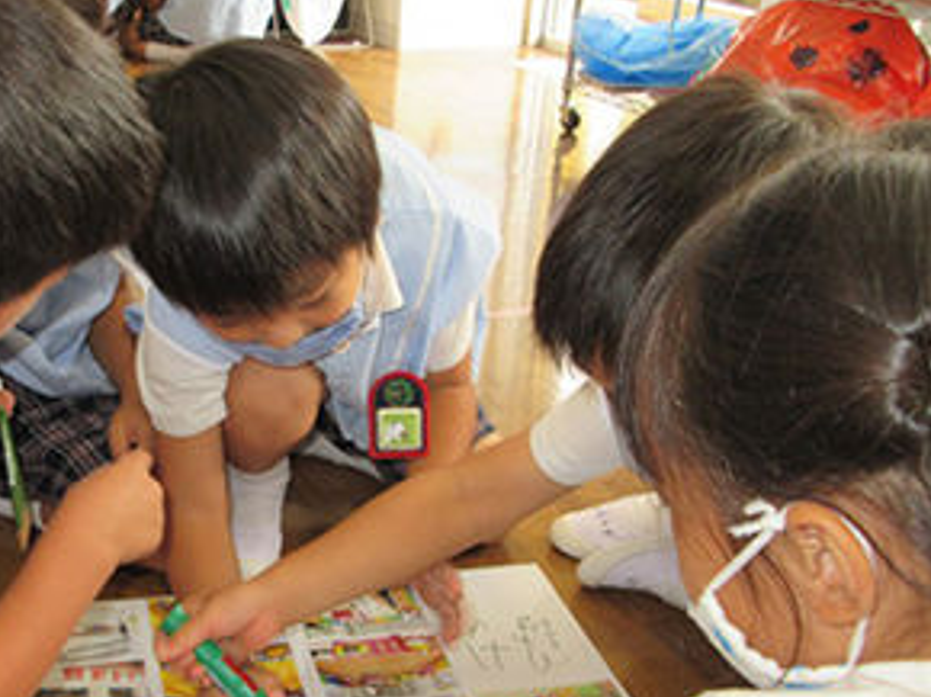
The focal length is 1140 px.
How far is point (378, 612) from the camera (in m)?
1.044
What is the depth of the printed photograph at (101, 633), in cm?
101.4
